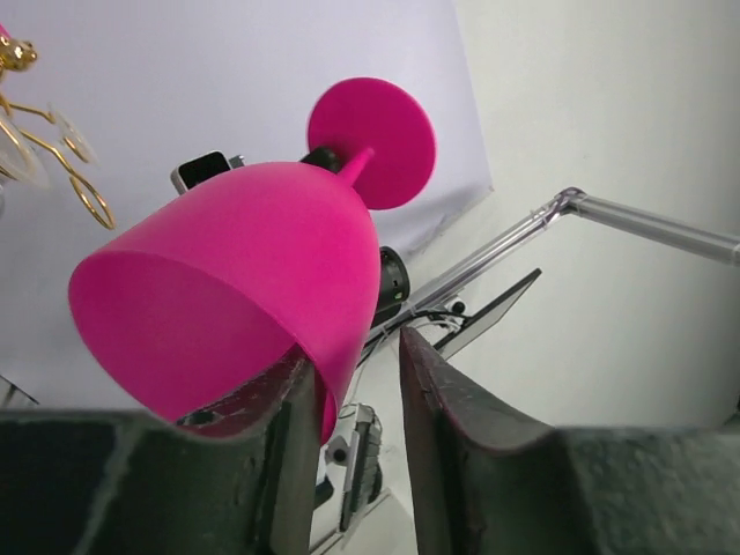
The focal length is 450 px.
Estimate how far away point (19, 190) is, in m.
0.53
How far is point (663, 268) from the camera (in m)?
1.39
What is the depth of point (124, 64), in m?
0.53
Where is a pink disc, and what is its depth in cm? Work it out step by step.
Position in the image: (363, 115)
Edge pixels: (329, 90), (424, 187)
Size in the image = √((424 - 329)² + (187 - 90)²) = 136 px
Actual size ≈ 7.0 cm
Distance = focal length · actual size / size in the image = 450 · 7.0 / 136 = 23.2 cm
